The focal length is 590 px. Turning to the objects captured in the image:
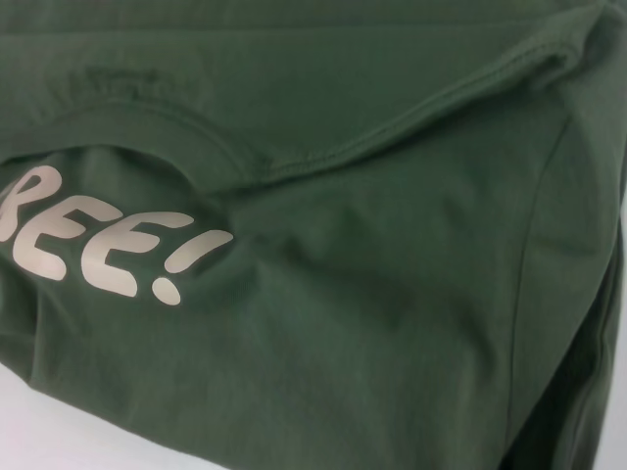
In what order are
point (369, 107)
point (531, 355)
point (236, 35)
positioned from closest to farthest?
point (531, 355), point (369, 107), point (236, 35)

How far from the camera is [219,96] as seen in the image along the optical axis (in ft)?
0.989

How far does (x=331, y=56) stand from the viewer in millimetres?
279

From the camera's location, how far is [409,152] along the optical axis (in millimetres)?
249

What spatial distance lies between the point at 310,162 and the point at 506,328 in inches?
4.30

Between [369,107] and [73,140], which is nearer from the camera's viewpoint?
[369,107]

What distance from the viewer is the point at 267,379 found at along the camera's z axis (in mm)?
236

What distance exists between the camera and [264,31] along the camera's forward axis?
1.017 ft

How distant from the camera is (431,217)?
23.6 centimetres

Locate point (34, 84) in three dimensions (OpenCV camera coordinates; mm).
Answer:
(-175, -94, 369)

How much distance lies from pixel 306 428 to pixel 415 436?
42mm

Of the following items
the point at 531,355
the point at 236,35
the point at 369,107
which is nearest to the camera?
the point at 531,355

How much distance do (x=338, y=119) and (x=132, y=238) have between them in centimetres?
10.7

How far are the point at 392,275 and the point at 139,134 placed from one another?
6.39 inches

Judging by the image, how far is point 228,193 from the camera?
0.282 m

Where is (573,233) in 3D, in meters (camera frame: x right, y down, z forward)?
(0.090, -0.001, 0.212)

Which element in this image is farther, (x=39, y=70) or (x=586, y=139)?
(x=39, y=70)

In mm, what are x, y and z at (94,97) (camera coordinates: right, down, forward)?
(-129, -80, 343)

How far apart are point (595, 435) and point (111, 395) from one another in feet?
0.655

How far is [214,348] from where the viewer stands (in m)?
0.252

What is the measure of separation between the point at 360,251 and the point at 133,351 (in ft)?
0.371

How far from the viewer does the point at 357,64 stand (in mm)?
270
